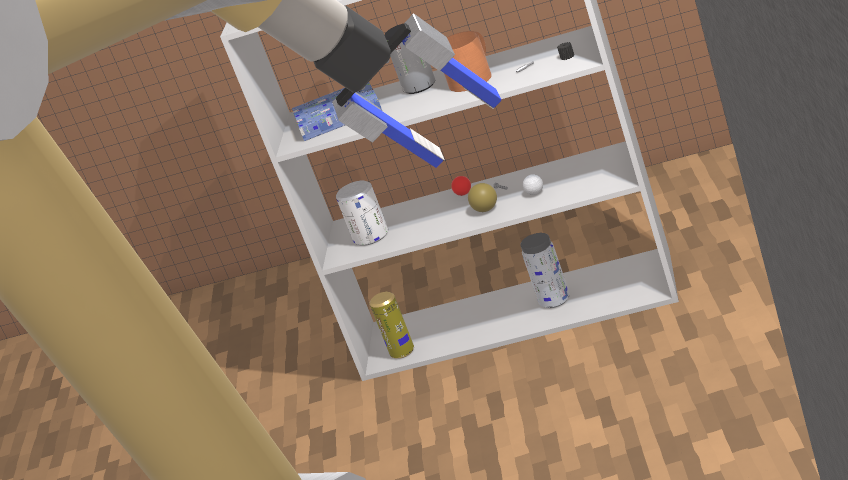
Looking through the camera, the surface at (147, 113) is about 3.56 m away.
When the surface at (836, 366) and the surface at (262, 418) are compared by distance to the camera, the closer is the surface at (836, 366).
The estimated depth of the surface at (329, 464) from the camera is 2.93 m.
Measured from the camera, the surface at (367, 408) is 3.05 m away.
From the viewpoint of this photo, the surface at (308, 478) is 1.12 m away.
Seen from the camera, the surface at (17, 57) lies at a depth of 0.85 m.
